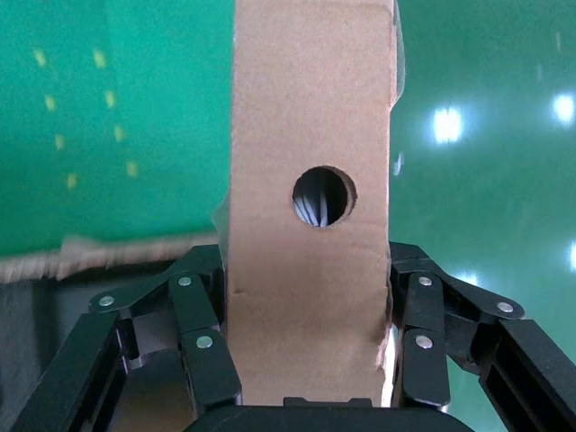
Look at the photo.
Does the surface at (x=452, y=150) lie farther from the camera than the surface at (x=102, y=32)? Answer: yes
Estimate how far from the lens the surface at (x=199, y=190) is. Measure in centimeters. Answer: 58.1 cm
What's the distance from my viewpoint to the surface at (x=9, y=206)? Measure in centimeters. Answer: 50.6 cm
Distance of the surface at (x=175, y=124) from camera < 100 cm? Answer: yes
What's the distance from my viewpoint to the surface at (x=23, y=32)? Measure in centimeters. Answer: 51.5 cm
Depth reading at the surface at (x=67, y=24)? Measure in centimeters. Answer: 53.2 cm
